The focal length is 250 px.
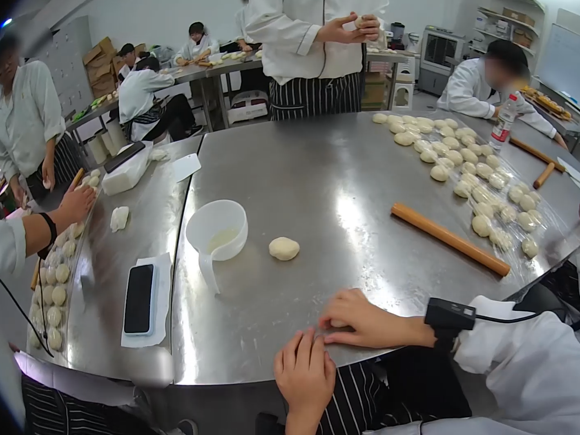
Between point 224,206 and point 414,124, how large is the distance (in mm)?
679

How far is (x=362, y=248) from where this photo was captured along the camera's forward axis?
457 mm

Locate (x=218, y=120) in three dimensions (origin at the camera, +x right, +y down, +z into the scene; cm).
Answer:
(-77.8, -98.8, 239.3)

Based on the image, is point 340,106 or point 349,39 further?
point 340,106

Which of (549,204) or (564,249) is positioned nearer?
(564,249)

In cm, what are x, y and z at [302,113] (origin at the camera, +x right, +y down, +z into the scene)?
(3.4, -37.1, 84.3)

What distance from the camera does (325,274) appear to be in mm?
436

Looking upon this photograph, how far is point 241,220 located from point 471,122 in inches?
41.90

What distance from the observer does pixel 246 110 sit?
6.703ft

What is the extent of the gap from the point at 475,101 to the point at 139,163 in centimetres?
134.5

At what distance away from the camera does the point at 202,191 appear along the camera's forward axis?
0.62 m

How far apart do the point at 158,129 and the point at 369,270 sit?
180.5 cm

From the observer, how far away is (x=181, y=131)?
6.444 ft

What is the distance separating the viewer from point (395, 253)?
0.44m

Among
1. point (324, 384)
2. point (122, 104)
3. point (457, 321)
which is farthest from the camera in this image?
point (122, 104)

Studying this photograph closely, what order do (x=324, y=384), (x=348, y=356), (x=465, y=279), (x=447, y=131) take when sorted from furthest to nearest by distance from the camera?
1. (x=447, y=131)
2. (x=465, y=279)
3. (x=348, y=356)
4. (x=324, y=384)

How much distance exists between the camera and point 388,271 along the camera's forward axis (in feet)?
1.38

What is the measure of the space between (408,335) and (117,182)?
81.4 cm

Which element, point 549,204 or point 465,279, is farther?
point 549,204

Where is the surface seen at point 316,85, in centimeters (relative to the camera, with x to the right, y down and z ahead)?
(7.7, -44.9, 76.4)

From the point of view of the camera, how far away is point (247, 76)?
2369 mm

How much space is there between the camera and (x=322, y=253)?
1.524 ft

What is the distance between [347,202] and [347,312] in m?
0.28
